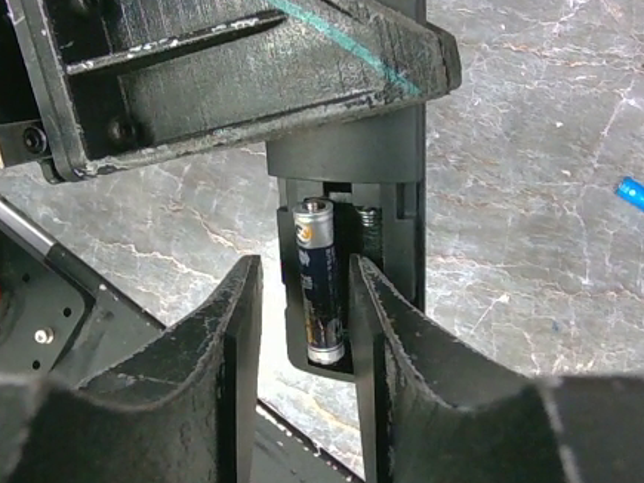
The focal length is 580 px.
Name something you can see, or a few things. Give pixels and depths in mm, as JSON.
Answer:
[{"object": "black battery", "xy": [317, 289], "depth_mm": 142}]

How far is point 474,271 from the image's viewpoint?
1.025ft

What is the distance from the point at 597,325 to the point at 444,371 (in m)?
0.248

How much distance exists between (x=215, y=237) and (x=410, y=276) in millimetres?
231

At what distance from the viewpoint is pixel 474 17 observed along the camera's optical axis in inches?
12.55

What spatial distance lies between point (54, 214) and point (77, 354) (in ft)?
0.312

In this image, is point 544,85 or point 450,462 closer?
point 450,462

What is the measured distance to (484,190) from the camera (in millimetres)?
313

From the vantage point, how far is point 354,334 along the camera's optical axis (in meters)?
0.130

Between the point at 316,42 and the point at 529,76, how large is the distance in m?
0.229

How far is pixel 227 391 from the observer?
0.085 meters

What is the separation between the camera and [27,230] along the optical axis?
387 millimetres

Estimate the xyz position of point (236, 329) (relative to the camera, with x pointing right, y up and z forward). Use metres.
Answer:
(-0.015, -0.015, 0.099)

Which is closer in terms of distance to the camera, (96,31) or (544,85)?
(96,31)

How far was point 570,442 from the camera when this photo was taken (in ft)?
0.112

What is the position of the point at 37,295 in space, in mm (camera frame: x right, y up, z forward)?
(-184, -35, 372)

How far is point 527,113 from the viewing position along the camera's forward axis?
309 mm
